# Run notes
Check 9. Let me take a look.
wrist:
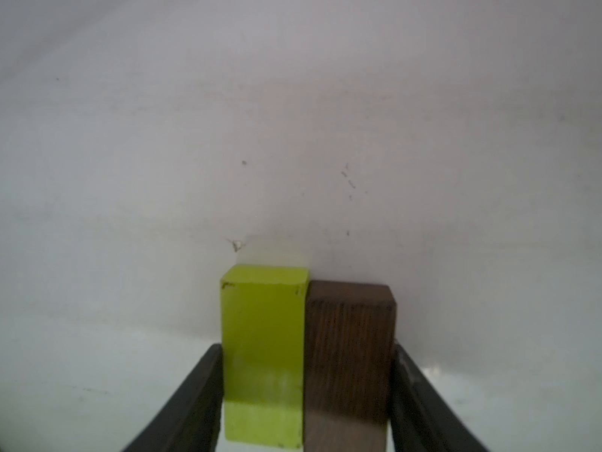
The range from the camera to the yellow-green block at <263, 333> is 88 mm.
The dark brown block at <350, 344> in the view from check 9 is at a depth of 87 mm.
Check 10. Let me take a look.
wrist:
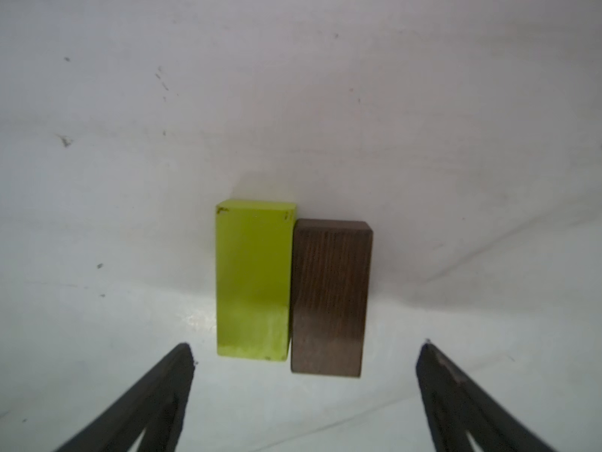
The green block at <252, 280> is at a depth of 101 mm.
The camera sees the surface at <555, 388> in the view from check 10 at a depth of 119 mm.
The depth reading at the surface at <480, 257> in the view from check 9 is 90 mm.
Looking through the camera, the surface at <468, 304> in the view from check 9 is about 94 mm away.
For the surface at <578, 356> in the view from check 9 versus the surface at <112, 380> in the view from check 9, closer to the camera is the surface at <578, 356> in the view from check 9.
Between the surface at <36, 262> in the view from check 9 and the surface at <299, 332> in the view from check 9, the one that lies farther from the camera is the surface at <36, 262> in the view from check 9.
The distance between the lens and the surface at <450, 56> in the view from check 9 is 78 mm.
